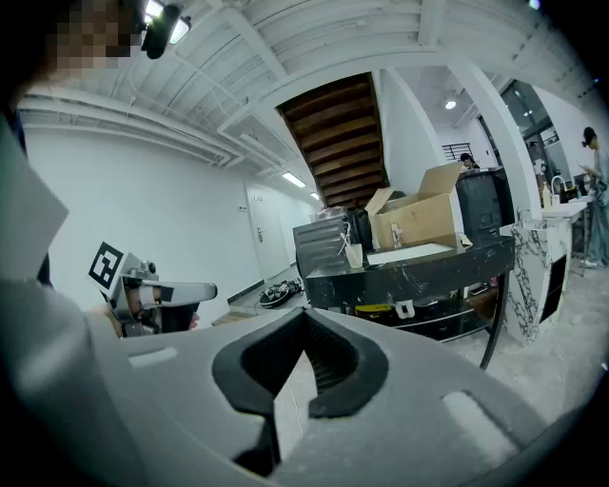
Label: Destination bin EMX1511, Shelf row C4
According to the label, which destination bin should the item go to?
EMX1511

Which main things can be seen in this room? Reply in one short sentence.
There is a staircase, a door, a black table with an open box on it, a counter, people and gripper jaws.

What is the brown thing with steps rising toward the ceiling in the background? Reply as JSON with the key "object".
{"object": "staircase"}

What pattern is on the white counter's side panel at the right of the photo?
dark marble-like veins

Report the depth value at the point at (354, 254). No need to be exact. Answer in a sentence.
The point at (354, 254) is at a depth of 0.6m.

